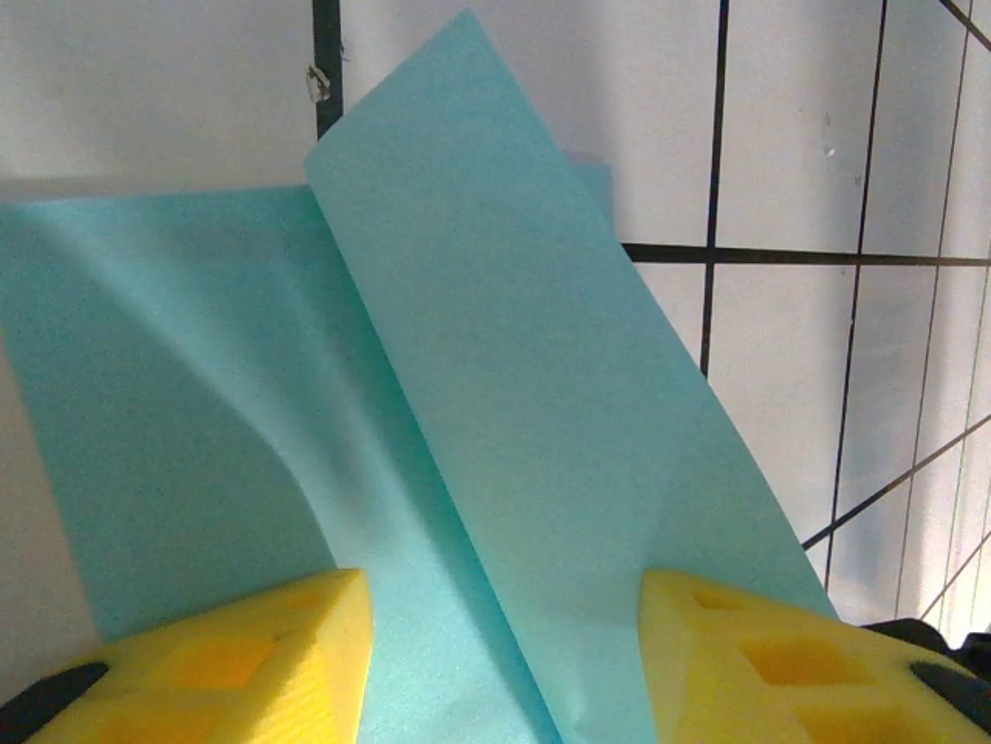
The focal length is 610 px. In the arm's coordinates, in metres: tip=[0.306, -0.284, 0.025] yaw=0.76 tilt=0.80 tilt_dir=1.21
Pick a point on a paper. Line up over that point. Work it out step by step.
Paper: at (590, 456)
Spot straight below the gripper: (437, 564)
Gap right in the picture ≈ 0.006 m
Gap up in the picture ≈ 0.023 m
Picture right, in the arm's axes = (cos(yaw), sin(yaw)) = (cos(0.76), sin(0.76)) = (0.725, 0.689)
Picture up, in the arm's axes = (-sin(yaw), cos(yaw)) = (-0.689, 0.725)
Move = gap right × picture right + gap up × picture up = 0.006 × (0.725, 0.689) + 0.023 × (-0.689, 0.725) = (-0.011, 0.021) m
New position = tip + move = (0.306, -0.284) + (-0.011, 0.021) = (0.295, -0.263) m
Distance to move = √((-0.011)² + 0.021²) = 0.024 m
Already lined up (within 0.02 m)? 0.024 ≥ 0.02, so no
